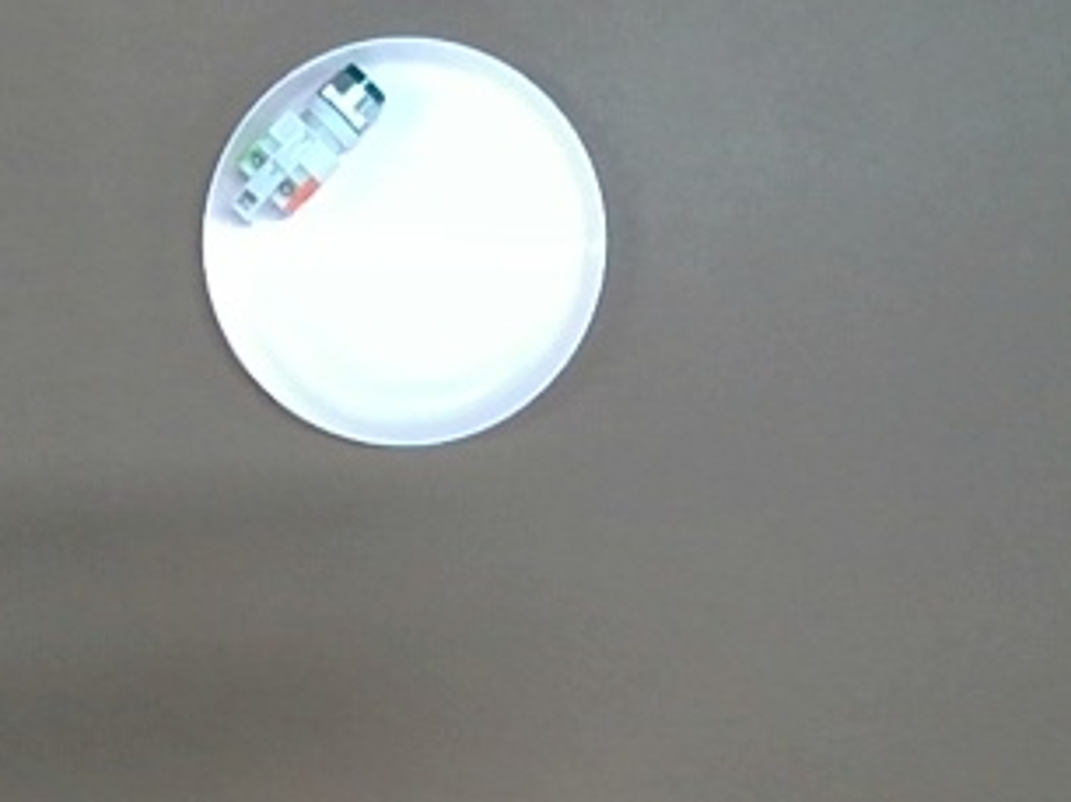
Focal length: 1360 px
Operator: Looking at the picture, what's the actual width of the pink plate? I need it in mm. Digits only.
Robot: 187
